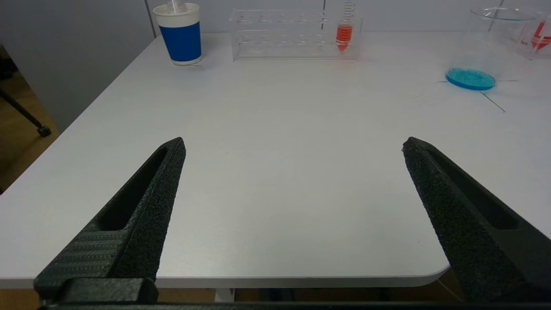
From where the picture was taken, the point at x=137, y=95 is about 17.3 in away.
In this image, the depth of the point at x=323, y=115 is roughly 15.1 in.
Measured from the camera, the point at x=302, y=135 sits behind the point at x=287, y=221 by 3.9 in.
From the viewpoint, the point at x=299, y=122 is farther than the point at x=314, y=185 by approximately 3.4 in.
The estimated depth of the point at x=269, y=277 from the camera is 8.4 in.
Taking depth into account, the point at x=269, y=277 and the point at x=323, y=115 are 9.4 in apart.
